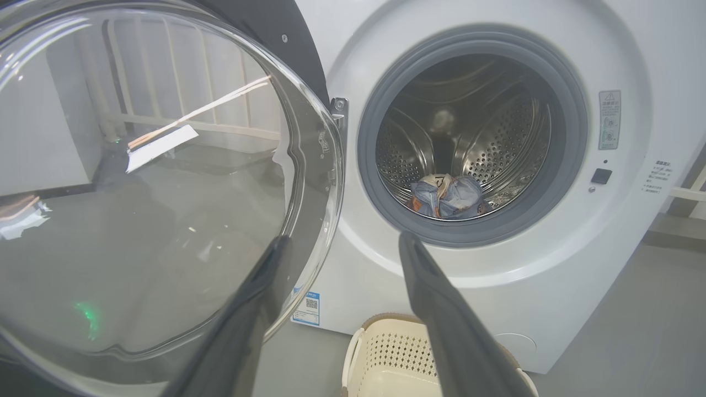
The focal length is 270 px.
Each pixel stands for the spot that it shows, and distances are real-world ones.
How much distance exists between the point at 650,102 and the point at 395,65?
1.061ft

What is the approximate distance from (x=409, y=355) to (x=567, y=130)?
0.49 metres

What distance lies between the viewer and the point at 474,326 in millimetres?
62

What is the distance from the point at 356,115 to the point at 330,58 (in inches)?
3.49

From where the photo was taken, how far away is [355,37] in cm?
35.5

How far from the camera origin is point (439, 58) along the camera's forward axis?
1.166 feet

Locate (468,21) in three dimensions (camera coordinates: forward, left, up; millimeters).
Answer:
(332, -144, 215)

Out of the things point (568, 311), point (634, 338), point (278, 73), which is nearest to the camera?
point (278, 73)

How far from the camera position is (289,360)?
57.9cm

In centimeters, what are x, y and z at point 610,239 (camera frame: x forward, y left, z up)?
(39.9, -39.3, -7.1)

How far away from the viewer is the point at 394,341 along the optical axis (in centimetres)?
54.4

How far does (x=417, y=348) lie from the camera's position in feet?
1.77

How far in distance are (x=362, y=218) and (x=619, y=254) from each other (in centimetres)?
41.2

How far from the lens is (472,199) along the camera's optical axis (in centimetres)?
54.6

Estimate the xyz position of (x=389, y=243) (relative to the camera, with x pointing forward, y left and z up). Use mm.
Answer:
(506, -68, -96)

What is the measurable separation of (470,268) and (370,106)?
0.34 metres

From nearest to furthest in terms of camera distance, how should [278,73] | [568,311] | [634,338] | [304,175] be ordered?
1. [278,73]
2. [304,175]
3. [568,311]
4. [634,338]

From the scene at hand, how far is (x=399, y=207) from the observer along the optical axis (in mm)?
505

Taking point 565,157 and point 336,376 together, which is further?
point 336,376

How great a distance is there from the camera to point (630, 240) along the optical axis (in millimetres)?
393

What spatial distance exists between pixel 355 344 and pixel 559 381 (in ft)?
1.54

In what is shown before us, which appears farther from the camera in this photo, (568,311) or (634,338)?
(634,338)

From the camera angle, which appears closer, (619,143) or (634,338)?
(619,143)
